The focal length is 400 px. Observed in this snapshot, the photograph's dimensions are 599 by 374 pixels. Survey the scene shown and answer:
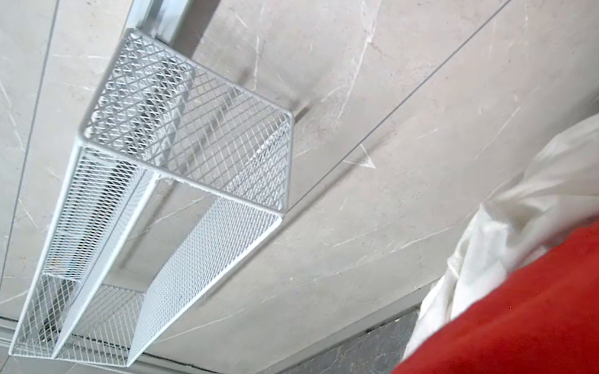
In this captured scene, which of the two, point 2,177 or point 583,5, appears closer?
point 583,5

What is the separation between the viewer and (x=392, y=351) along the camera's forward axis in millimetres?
541

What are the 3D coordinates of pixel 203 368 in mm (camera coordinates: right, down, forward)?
(-203, 385, 950)

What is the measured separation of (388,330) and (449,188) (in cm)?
25.3

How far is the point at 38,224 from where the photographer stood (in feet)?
1.902

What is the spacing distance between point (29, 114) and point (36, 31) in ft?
0.328

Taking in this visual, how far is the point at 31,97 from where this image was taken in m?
0.414

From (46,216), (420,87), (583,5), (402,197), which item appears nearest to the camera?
(583,5)

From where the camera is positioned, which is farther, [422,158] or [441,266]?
[441,266]

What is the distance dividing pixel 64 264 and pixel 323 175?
1.205ft

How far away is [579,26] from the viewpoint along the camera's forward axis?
0.871 feet

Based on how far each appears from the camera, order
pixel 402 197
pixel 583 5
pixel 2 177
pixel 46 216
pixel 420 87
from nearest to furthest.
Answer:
pixel 583 5 < pixel 420 87 < pixel 402 197 < pixel 2 177 < pixel 46 216

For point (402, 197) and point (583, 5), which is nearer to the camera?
point (583, 5)

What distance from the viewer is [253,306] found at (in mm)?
683

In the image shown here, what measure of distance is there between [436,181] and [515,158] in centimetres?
8.3

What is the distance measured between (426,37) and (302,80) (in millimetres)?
109

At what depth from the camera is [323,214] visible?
47.7cm

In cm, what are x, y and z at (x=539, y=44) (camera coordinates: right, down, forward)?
(18.7, -10.5, 28.2)

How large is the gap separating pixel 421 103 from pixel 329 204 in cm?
16.7

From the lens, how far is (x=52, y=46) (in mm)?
369

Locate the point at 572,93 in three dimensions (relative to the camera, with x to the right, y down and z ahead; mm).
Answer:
(233, -76, 304)

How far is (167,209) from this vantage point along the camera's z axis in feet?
1.692

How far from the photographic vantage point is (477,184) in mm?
397
